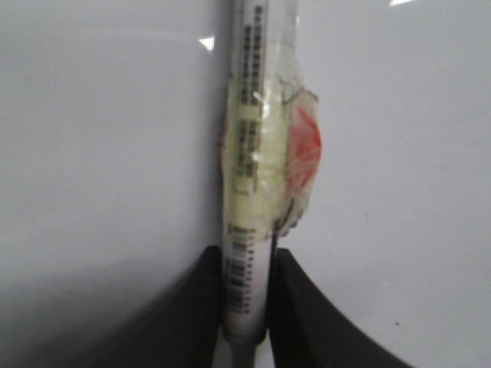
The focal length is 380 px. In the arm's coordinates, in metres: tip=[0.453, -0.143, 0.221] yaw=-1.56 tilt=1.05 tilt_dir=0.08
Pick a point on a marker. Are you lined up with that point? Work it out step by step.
Marker: pixel (249, 153)
Where the gripper would land if lowered straight down: (244, 275)
Offset right in the image ≈ 0.005 m
Offset up in the image ≈ 0.006 m
Image right, in the arm's axes = (cos(yaw), sin(yaw)) = (cos(-1.56), sin(-1.56)) = (0.011, -1.000)
Image up, in the arm's axes = (-sin(yaw), cos(yaw)) = (1.000, 0.011)
Move = offset right * image right + offset up * image up = 0.005 * (0.011, -1.000) + 0.006 * (1.000, 0.011) = (0.006, -0.005) m
Target = tip + move = (0.453, -0.143) + (0.006, -0.005) = (0.459, -0.148) m
Distance to move = sqrt(0.006^2 + (-0.005)^2) = 0.008 m
Lined up (within 0.02 m)? 0.008 < 0.02, so yes
